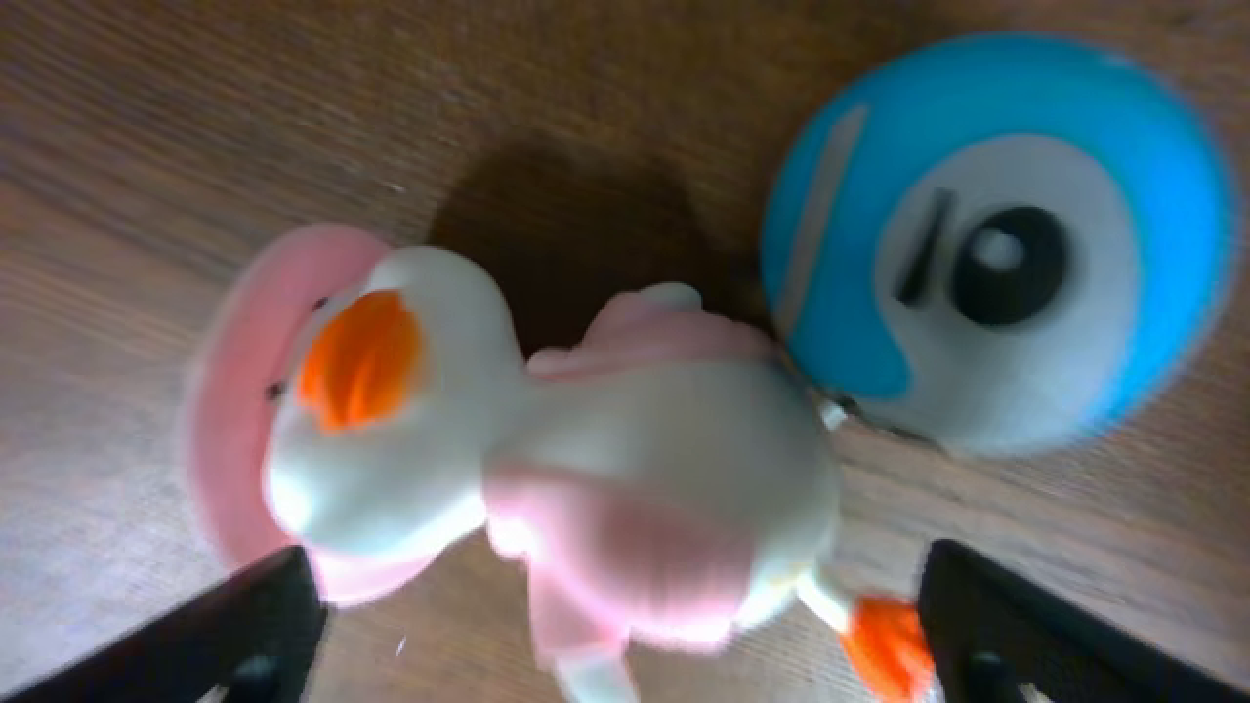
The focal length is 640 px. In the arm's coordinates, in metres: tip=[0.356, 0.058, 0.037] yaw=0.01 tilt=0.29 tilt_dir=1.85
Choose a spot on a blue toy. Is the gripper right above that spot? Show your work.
Blue toy: at (1000, 243)
Going straight down, the gripper lands at: (620, 577)
Gap right in the picture ≈ 0.044 m
Gap up in the picture ≈ 0.050 m
Picture right, in the arm's axes = (cos(yaw), sin(yaw)) = (cos(0.01), sin(0.01)) = (1.000, 0.010)
Picture up, in the arm's axes = (-sin(yaw), cos(yaw)) = (-0.010, 1.000)
Move = gap right × picture right + gap up × picture up = 0.044 × (1.000, 0.010) + 0.050 × (-0.010, 1.000) = (0.043, 0.050) m
New position = tip + move = (0.356, 0.058) + (0.043, 0.050) = (0.399, 0.108) m
Distance to move = √(0.043² + 0.050²) = 0.066 m
Lined up (within 0.02 m)? 0.066 ≥ 0.02, so no
